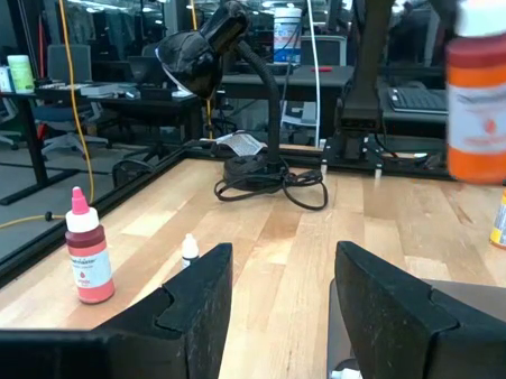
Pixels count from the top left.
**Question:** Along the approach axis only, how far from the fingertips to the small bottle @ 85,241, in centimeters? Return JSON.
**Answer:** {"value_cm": 20.8}

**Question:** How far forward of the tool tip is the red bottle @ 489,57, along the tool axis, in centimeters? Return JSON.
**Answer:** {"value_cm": 9.7}

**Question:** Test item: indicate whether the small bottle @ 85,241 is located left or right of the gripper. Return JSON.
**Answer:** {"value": "left"}

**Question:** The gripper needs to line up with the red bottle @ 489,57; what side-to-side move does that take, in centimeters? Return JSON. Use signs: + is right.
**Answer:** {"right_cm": 10.7}

